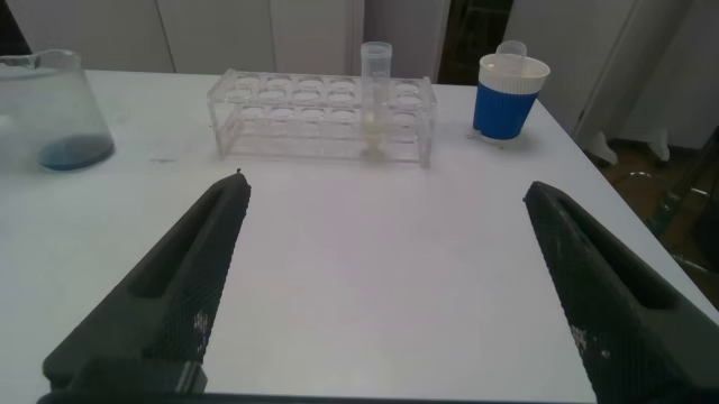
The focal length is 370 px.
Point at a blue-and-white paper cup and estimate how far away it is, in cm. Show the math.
Pixel: (512, 73)
Edge pixels: (478, 79), (532, 105)
Span in the image = sqrt((532 - 478)**2 + (105 - 79)**2) = 60 px
Physical span ~ 6.9 cm
Distance = focal length * physical span / span in the image = 370 * 6.9 / 60 = 42.5 cm
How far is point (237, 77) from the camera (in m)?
0.423
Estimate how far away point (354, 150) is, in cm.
42.1
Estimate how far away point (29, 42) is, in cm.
113.8
